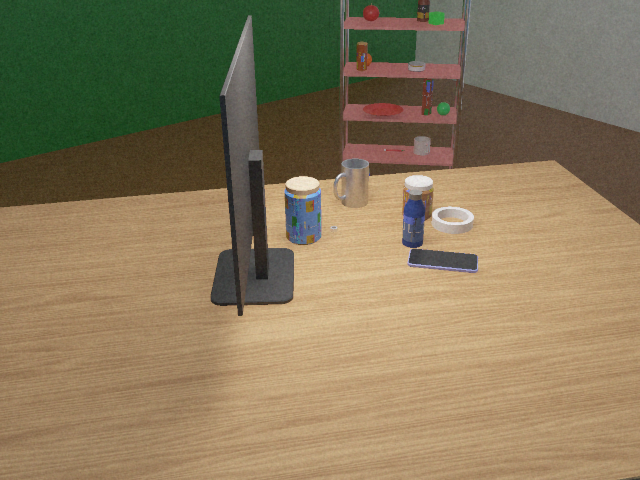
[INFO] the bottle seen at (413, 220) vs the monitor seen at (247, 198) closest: the monitor
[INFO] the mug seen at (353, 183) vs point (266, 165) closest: the mug seen at (353, 183)
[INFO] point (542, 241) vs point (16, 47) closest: point (542, 241)
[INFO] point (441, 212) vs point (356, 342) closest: point (356, 342)
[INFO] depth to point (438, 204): 5.8 feet
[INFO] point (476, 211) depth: 5.6 feet
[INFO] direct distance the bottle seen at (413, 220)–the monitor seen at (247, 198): 1.4 feet
